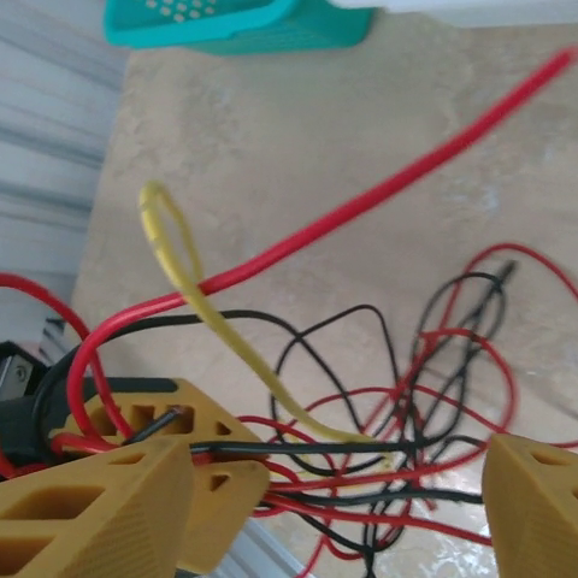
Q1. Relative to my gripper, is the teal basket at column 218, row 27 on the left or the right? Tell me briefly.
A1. Should be left.

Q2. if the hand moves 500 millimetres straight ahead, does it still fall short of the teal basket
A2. no

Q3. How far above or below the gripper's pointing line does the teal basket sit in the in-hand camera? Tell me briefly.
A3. 86 millimetres up in the tool frame.

